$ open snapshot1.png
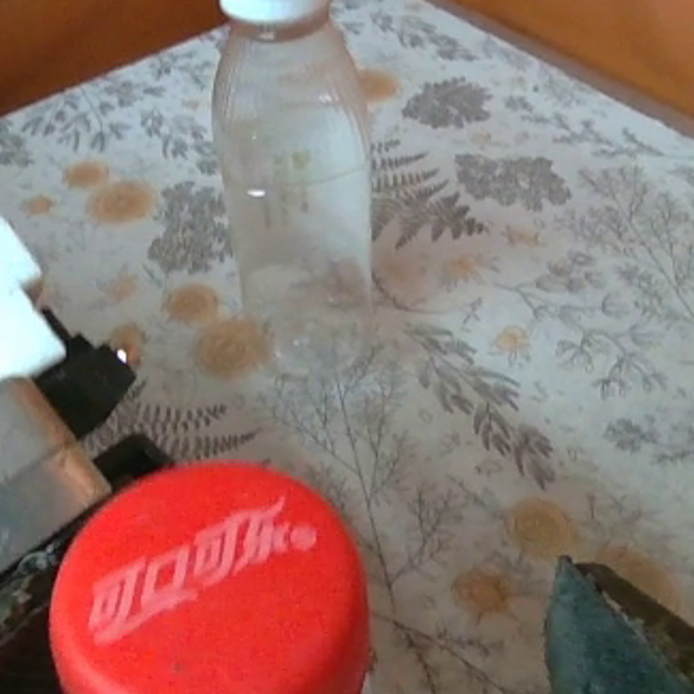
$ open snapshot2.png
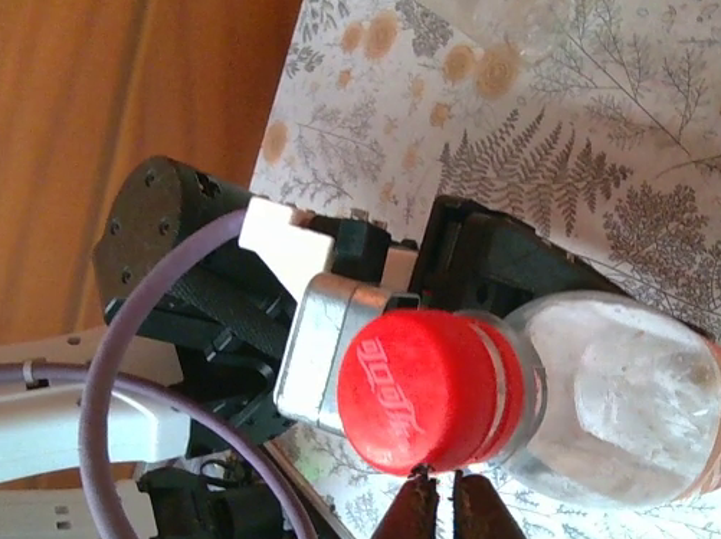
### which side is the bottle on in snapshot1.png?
Left

